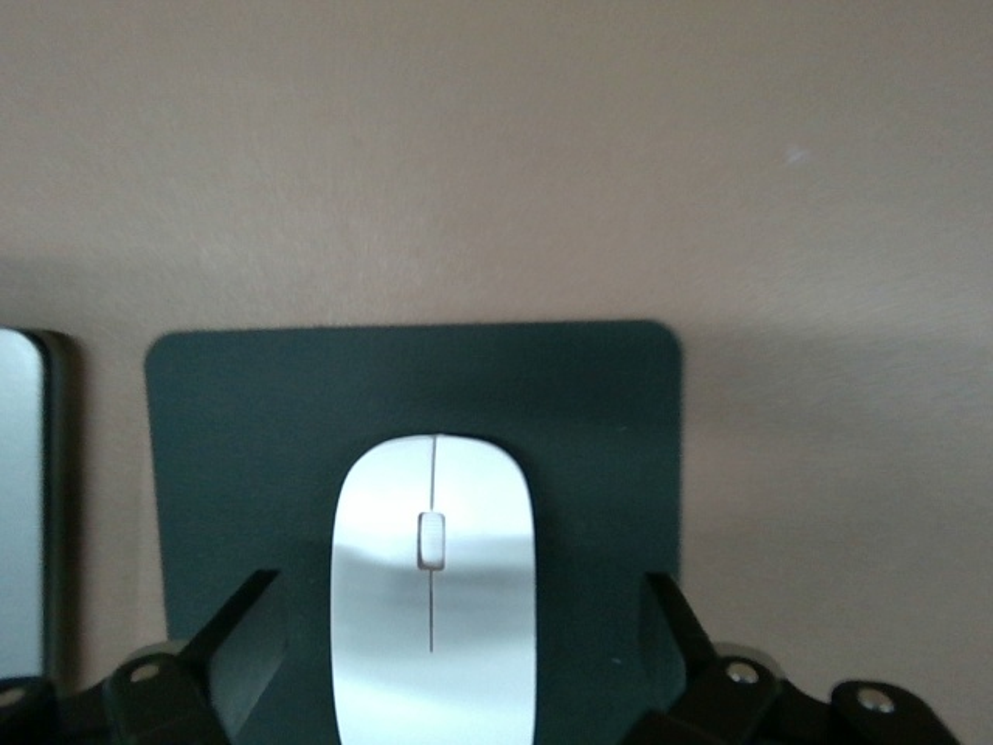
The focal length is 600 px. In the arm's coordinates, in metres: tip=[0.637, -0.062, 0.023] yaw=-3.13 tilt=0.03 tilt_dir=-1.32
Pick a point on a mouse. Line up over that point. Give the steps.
Mouse: pixel (435, 590)
Going straight down, the gripper lands at: (464, 603)
Offset right in the picture ≈ -0.008 m
Offset up in the picture ≈ 0.003 m
Picture right, in the arm's axes = (cos(yaw), sin(yaw)) = (cos(-3.13), sin(-3.13)) = (-1.000, -0.012)
Picture up, in the arm's axes = (-sin(yaw), cos(yaw)) = (0.012, -1.000)
Move = offset right × picture right + offset up × picture up = -0.008 × (-1.000, -0.012) + 0.003 × (0.012, -1.000) = (0.008, -0.003) m
Target = tip + move = (0.637, -0.062) + (0.008, -0.003) = (0.645, -0.065) m
Distance to move = √(0.008² + (-0.003)²) = 0.009 m
Lined up before the move (within 0.02 m)? 0.009 < 0.02, so yes
